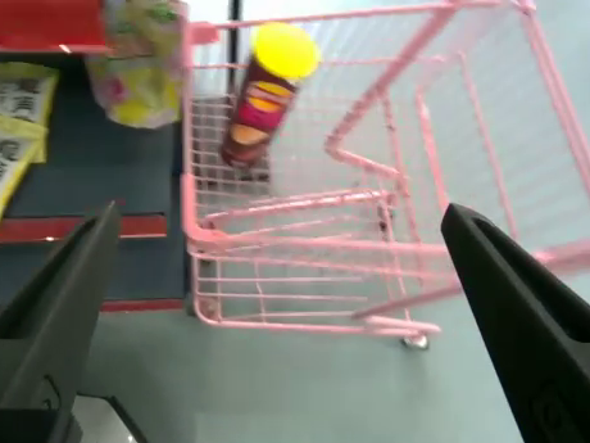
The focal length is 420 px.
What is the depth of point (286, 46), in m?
0.42
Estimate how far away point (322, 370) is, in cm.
110.7
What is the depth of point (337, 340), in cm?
113.0
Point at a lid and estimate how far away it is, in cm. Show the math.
Position in the image: (287, 52)
Edges: (255, 35), (316, 65)
Span in the image = √((316 - 255)² + (65 - 35)²) = 68 px
Actual span ≈ 6.9 cm
Depth = focal length · actual span / span in the image = 420 · 6.9 / 68 = 42.6 cm
